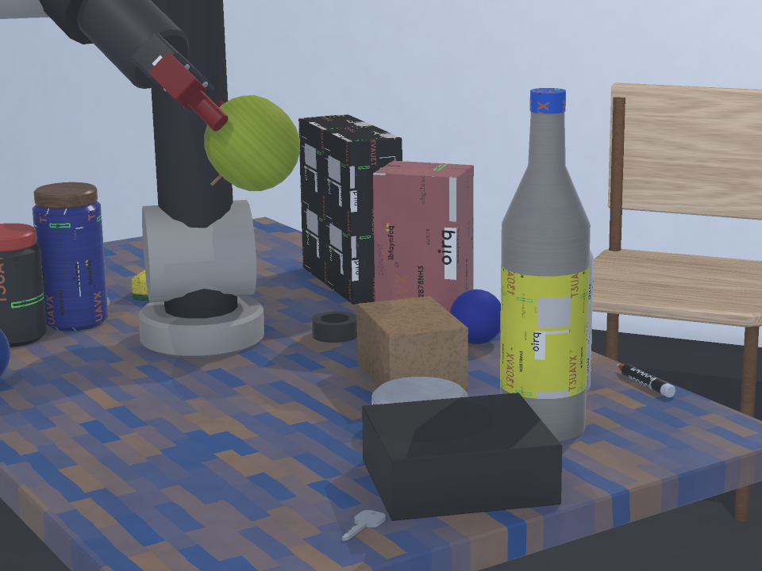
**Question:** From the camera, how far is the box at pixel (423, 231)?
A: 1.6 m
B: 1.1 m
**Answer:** A: 1.6 m

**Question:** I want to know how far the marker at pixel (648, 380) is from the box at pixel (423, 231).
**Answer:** 0.3 m

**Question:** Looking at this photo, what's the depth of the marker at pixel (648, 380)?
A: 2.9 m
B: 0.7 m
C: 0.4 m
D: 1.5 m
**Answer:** D: 1.5 m

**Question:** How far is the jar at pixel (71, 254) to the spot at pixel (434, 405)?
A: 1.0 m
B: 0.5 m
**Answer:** B: 0.5 m

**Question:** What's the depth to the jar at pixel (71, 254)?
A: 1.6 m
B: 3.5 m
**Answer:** A: 1.6 m

